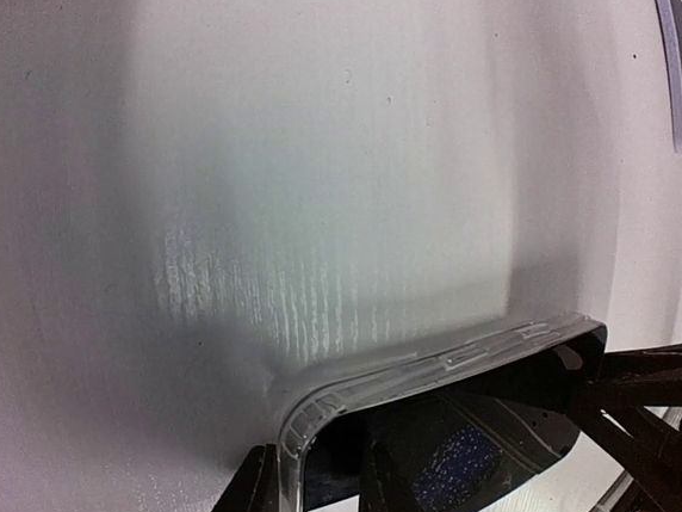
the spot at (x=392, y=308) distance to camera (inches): 4.2
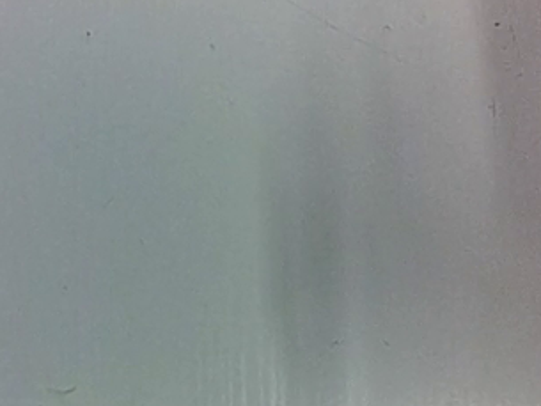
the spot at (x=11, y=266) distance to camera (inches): 10.7
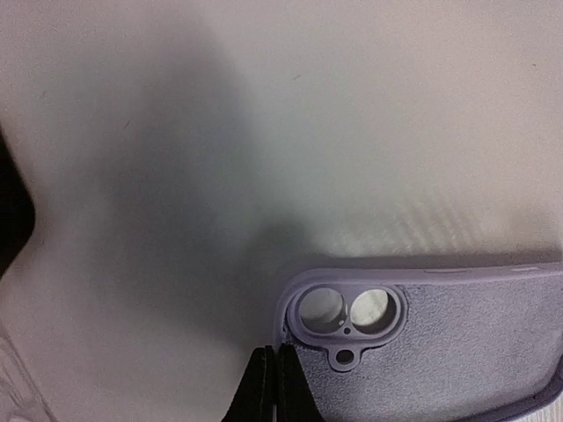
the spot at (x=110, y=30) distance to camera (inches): 3.9
